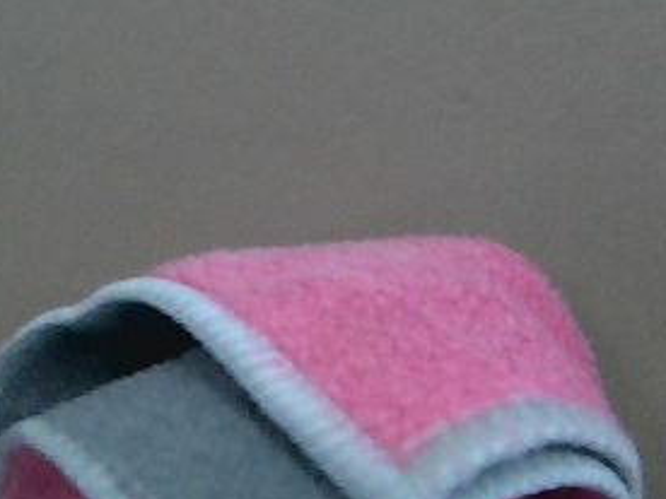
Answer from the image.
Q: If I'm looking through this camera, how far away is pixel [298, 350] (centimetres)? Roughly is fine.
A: I'd say 14 cm.
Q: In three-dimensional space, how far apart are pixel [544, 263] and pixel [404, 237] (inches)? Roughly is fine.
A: Roughly 1 in.
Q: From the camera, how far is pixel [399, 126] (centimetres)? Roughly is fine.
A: Depth: 20 cm.
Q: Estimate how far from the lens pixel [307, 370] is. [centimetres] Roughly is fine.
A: About 14 cm from the camera.
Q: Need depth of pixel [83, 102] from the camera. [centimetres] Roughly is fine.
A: It's roughly 20 cm from the lens.
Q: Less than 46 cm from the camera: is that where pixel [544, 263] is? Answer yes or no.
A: Yes
